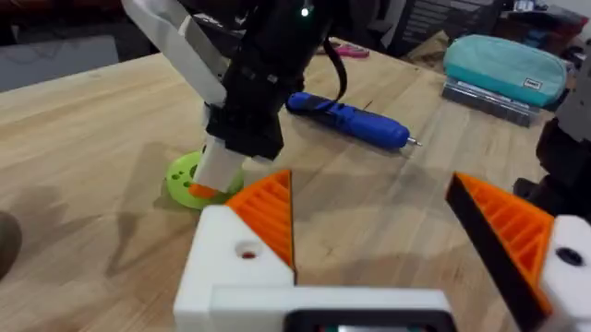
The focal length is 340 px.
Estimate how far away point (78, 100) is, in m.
0.513
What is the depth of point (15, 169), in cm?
38.1
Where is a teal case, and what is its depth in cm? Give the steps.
Position in the image: (495, 64)
Endpoints: (497, 92), (514, 42)
Span in the image = √((514 - 497)² + (92 - 42)²) = 53 px
Actual span ≈ 11.2 cm
Distance = focal length × actual span / span in the image = 340 × 11.2 / 53 = 71.8 cm
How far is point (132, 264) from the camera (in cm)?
31.1
